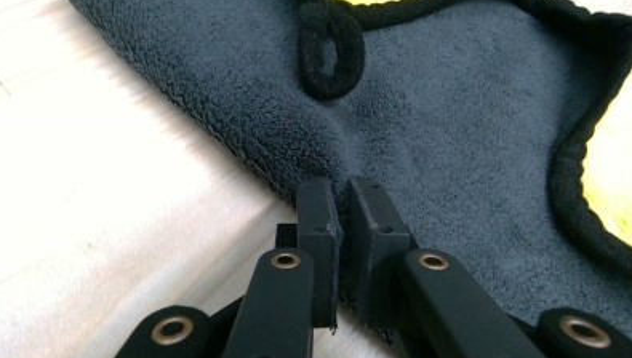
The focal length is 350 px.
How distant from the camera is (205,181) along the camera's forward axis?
116 mm

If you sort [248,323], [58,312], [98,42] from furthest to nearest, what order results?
[98,42], [58,312], [248,323]

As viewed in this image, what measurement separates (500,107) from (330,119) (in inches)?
3.09

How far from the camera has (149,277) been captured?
3.94 inches

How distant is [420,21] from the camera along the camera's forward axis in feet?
0.551

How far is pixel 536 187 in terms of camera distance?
121 mm

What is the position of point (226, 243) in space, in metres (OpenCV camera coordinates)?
(-0.028, 0.020, 0.108)

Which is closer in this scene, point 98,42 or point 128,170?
point 128,170

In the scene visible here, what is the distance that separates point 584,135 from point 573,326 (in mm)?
114

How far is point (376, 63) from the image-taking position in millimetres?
141

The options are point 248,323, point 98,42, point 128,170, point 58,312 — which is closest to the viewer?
point 248,323

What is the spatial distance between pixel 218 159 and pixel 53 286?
0.060m

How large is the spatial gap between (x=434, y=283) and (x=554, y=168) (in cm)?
9.5

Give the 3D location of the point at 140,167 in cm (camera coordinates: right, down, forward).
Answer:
(-5.9, -0.4, 11.4)

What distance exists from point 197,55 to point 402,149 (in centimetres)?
7.4

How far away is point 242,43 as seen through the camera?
124 millimetres

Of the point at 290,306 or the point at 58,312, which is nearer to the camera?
the point at 290,306

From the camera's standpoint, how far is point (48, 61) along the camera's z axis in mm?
126

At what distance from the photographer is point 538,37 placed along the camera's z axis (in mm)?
179

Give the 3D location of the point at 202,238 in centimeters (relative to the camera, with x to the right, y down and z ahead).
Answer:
(-3.6, 1.9, 10.8)

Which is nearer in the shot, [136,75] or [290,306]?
[290,306]

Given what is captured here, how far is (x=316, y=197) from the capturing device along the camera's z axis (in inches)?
3.47
